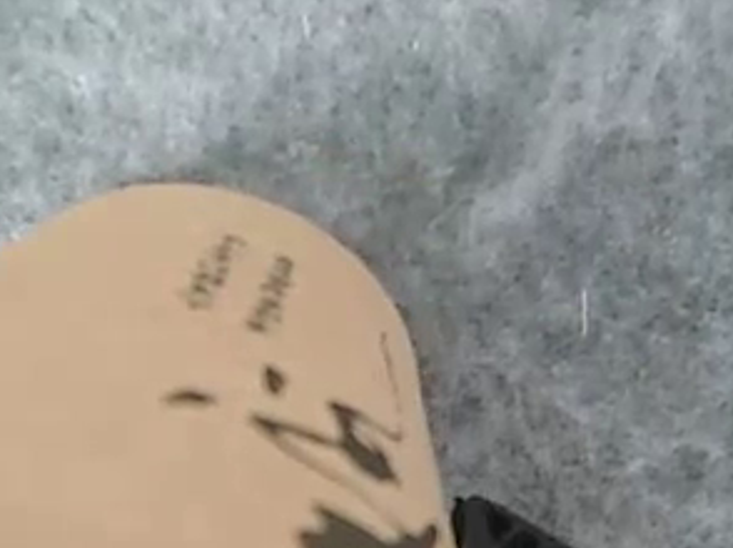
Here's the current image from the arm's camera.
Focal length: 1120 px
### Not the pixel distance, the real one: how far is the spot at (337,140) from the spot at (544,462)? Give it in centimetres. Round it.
Roughly 5 centimetres.

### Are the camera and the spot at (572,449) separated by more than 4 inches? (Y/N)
Y.

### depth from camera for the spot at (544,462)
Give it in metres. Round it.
Roughly 0.14 metres.

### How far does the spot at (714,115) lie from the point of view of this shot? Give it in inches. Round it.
Roughly 5 inches.

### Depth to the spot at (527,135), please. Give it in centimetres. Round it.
Roughly 14 centimetres.

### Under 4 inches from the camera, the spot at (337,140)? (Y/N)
N.

